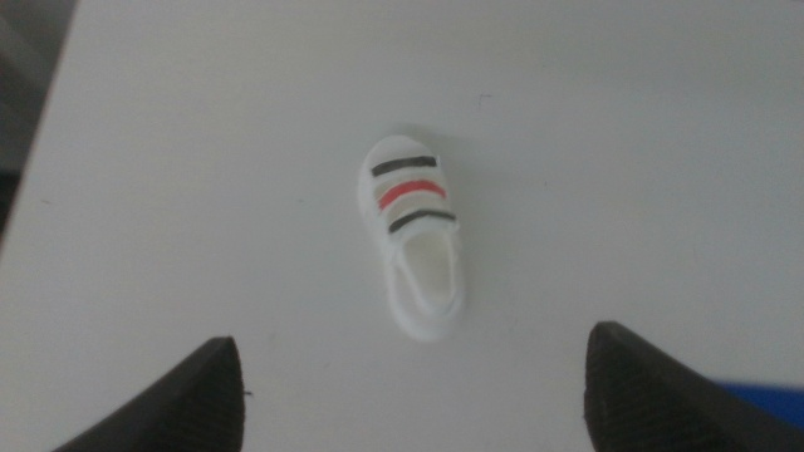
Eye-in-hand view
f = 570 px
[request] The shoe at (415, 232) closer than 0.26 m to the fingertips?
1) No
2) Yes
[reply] 2) Yes
